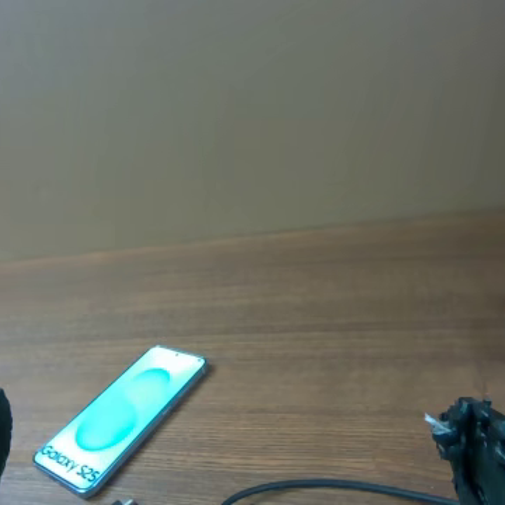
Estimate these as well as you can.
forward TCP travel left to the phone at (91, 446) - 17.2 cm
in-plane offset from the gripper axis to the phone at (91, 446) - left: 10.3 cm, down: 20.0 cm
